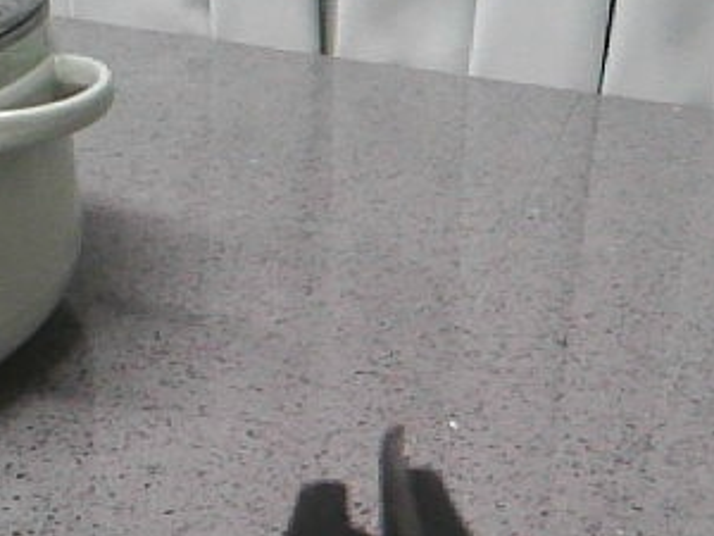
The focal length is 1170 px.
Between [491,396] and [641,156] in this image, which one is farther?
[641,156]

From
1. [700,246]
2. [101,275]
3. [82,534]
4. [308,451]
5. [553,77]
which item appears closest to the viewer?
[82,534]

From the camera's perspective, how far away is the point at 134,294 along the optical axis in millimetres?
522

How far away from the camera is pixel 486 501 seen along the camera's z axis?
405 millimetres

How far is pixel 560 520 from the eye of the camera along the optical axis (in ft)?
1.31

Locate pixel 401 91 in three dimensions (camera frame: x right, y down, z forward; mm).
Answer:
(29, -116, 770)

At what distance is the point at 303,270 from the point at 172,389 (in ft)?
0.37

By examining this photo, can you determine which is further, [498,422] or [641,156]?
[641,156]

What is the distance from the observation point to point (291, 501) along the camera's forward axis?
40.1 cm

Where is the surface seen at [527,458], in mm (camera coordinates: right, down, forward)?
(62, 69, 428)

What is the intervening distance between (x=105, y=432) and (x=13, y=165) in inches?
4.03

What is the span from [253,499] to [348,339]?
10.9cm

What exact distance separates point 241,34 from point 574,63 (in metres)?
0.24

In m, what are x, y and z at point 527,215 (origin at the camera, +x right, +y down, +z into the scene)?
(0.089, -0.027, 0.610)

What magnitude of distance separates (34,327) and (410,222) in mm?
213

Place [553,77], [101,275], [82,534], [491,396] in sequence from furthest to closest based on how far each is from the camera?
[553,77], [101,275], [491,396], [82,534]

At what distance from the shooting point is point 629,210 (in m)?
0.62

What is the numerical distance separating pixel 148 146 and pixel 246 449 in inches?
11.46

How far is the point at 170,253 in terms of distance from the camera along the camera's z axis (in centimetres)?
55.8

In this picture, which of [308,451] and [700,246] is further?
[700,246]

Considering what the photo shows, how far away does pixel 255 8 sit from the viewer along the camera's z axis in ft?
2.75

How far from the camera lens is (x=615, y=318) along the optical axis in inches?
20.42

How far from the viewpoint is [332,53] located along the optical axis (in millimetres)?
840
